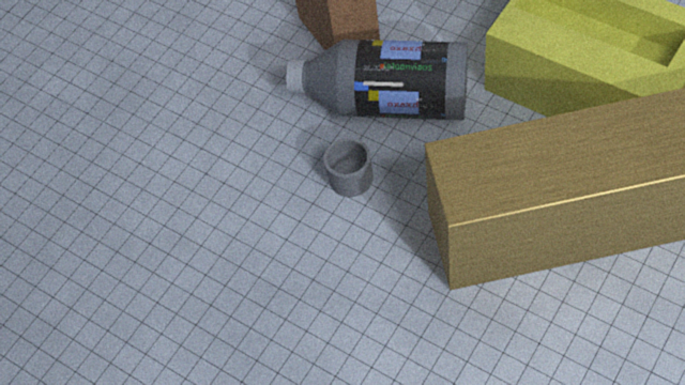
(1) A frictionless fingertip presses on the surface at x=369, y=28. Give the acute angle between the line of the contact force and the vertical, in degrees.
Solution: 90°
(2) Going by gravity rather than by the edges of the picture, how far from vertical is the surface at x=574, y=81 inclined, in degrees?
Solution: 0°
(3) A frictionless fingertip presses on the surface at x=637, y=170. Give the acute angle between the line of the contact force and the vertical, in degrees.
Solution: 0°
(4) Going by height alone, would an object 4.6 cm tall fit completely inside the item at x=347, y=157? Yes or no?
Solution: No
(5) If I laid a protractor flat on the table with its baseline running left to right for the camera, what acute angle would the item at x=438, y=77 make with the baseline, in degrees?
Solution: 7°
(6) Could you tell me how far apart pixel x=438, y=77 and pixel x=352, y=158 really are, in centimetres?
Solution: 10.0 cm
